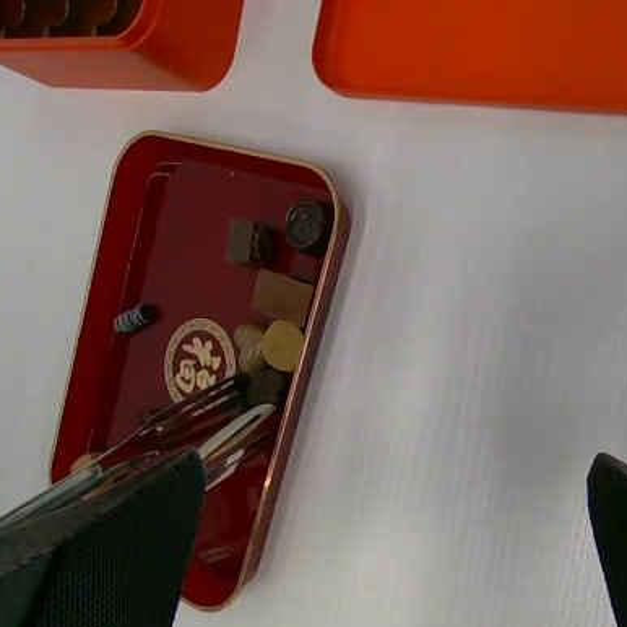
### Is the fingertip distance to the tray at (588,56) shorter than 36 cm? Reply YES or NO.
YES.

